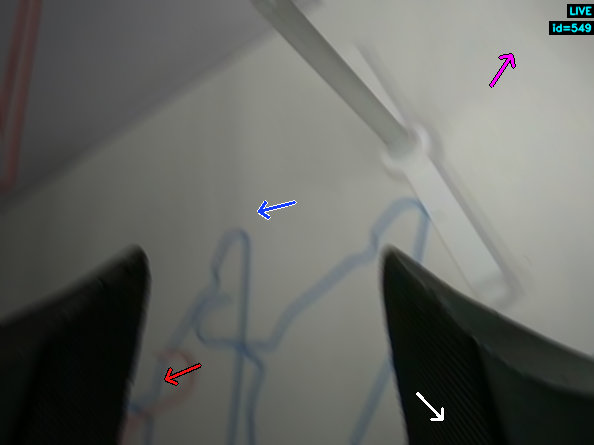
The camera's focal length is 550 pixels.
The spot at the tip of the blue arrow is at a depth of 26.3 in.
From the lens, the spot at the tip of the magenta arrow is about 22.7 in away.
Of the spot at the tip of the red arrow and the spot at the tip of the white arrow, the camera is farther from the spot at the tip of the red arrow.
